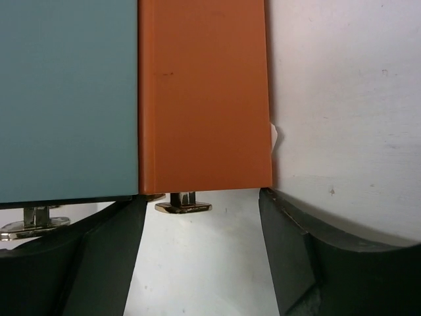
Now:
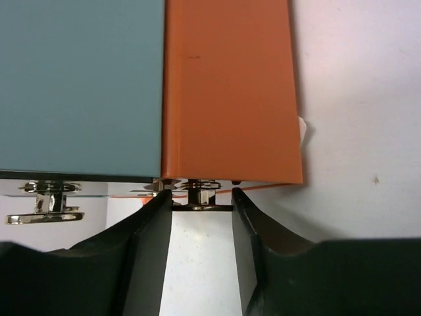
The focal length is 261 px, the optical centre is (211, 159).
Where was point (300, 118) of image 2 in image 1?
[272, 125]
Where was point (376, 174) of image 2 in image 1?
[333, 186]
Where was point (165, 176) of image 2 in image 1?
[142, 193]
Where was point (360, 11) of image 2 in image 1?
[327, 26]
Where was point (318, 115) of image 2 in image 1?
[288, 122]
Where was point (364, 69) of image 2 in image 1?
[328, 85]
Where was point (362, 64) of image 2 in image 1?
[327, 79]
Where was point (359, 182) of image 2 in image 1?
[319, 188]
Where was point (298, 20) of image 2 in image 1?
[273, 24]
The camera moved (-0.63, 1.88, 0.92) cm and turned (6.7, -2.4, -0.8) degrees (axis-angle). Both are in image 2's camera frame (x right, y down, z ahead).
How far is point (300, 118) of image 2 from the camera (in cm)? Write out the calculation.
In image 1: (272, 125)
Lens distortion: small
Without the rotation = (272, 125) rotated by (-6.7, 2.4, 0.8) degrees = (283, 156)
Disparity in y = 156 - 118 = 38 px
Pixels from centre = 156 - 159 = -3 px
Depth = (focal length * move down - pixels from centre * move ahead) / disparity = (261 * 1.88 - (-3) * 0.92) / 38 = (490.68 - (-2.76)) / 38 = 493.44 / 38 = 13.0 cm
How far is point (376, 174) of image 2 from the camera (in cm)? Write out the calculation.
In image 1: (333, 186)
Lens distortion: small
Without the rotation = (333, 186) rotated by (-6.7, 2.4, 0.8) degrees = (349, 220)
Disparity in y = 220 - 174 = 46 px
Pixels from centre = 220 - 159 = 61 px
Depth = (focal length * move down - pixels from centre * move ahead) / disparity = (261 * 1.88 - 61 * 0.92) / 46 = (490.68 - 56.12) / 46 = 434.56 / 46 = 9.4 cm
